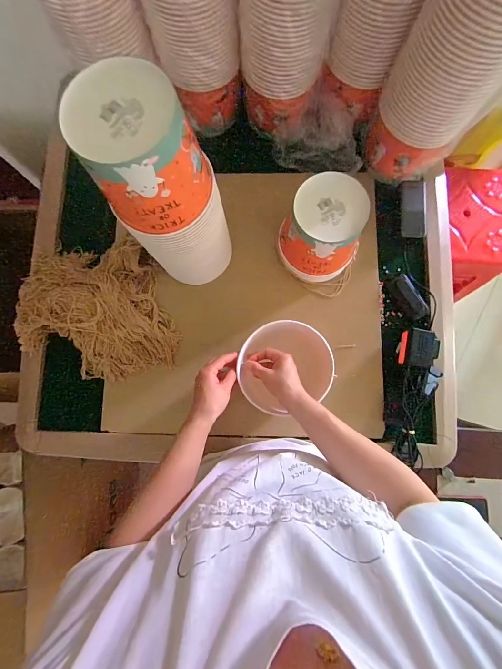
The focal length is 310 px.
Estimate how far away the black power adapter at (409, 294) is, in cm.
66.2
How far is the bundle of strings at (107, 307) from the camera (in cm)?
65.0
